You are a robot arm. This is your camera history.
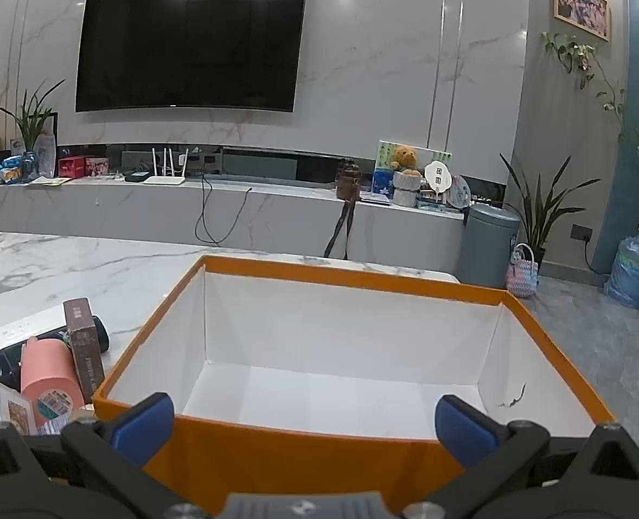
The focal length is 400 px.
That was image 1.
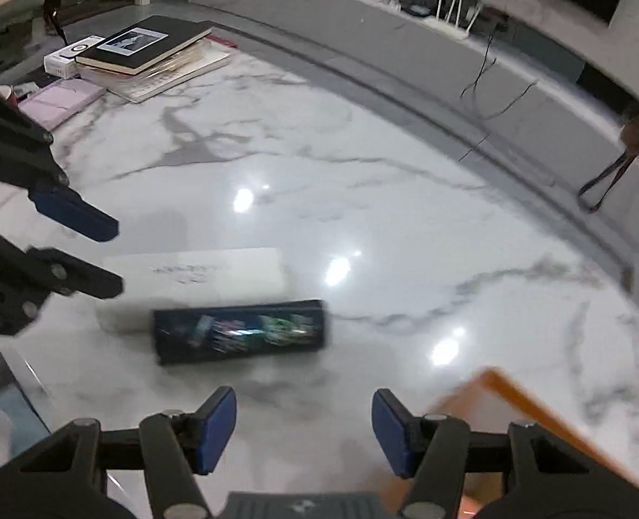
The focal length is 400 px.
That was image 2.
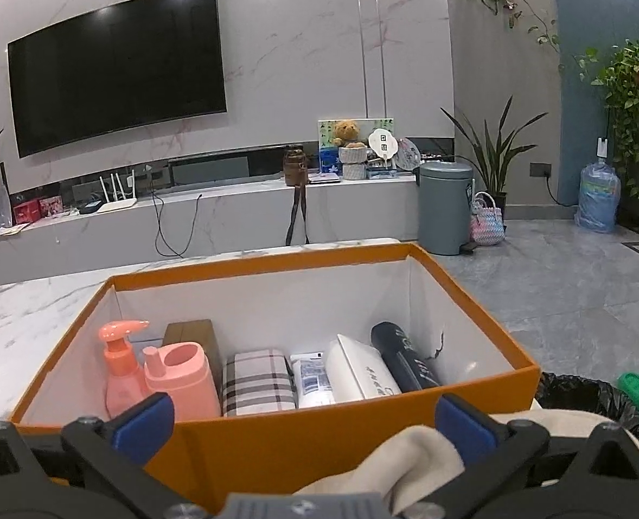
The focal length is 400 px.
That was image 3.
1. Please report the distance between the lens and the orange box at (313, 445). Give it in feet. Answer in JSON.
{"estimate_ft": 0.6}
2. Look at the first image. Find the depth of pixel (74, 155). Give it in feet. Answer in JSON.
{"estimate_ft": 6.3}
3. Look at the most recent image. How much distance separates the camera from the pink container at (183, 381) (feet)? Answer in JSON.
{"estimate_ft": 0.9}
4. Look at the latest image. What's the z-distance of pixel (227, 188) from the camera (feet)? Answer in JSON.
{"estimate_ft": 6.2}
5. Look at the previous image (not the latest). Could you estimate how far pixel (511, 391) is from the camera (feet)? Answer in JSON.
{"estimate_ft": 0.7}
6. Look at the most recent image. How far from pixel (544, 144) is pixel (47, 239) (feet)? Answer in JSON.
{"estimate_ft": 9.2}
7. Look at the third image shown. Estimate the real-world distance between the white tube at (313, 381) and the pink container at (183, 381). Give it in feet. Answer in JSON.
{"estimate_ft": 0.4}
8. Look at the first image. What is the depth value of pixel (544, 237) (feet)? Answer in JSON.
{"estimate_ft": 6.2}
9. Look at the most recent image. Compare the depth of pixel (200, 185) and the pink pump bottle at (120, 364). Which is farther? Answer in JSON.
{"estimate": "pixel (200, 185)"}
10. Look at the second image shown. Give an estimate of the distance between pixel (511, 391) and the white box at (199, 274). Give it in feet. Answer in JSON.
{"estimate_ft": 0.8}
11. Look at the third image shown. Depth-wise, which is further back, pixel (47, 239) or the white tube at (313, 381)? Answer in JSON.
{"estimate": "pixel (47, 239)"}
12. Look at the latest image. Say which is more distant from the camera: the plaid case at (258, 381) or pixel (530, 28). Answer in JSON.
{"estimate": "pixel (530, 28)"}
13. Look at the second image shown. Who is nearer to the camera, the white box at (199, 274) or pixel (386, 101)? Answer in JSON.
{"estimate": "white box at (199, 274)"}
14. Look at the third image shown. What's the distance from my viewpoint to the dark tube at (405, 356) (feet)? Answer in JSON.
{"estimate_ft": 1.1}
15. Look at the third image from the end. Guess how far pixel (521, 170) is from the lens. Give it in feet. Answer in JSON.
{"estimate_ft": 6.4}
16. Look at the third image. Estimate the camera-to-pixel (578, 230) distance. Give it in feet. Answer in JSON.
{"estimate_ft": 6.8}
